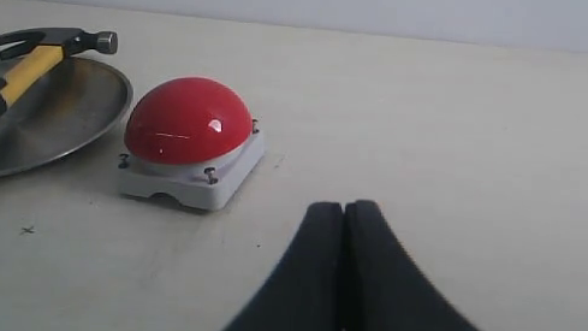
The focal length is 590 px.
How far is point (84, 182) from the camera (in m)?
0.461
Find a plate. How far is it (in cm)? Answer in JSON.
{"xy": [78, 100], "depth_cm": 56.2}
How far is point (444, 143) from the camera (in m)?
0.507
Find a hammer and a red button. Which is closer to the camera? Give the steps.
Hammer: pixel (46, 46), depth ≈ 56.3 cm
Red button: pixel (190, 120), depth ≈ 42.3 cm
Depths: 42.3 < 56.3
Answer: red button
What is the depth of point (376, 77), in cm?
61.8
